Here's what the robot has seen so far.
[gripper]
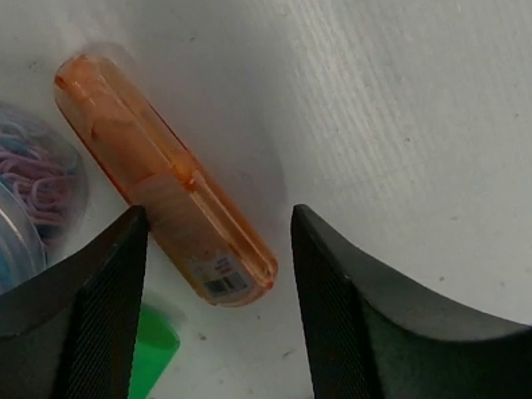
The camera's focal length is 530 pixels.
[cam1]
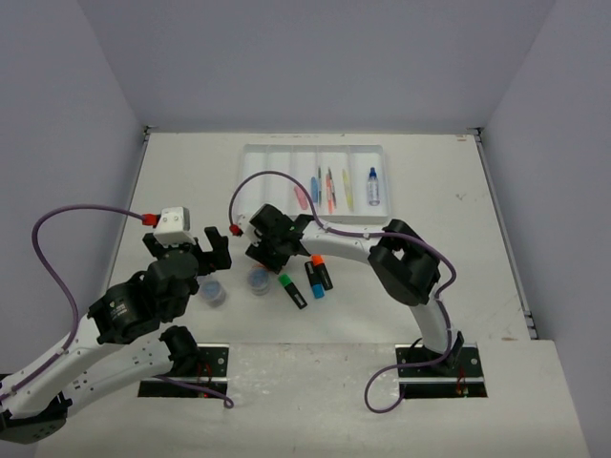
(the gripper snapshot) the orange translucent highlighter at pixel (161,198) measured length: 86 millimetres.
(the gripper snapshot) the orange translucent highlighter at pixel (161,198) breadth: 22 millimetres.
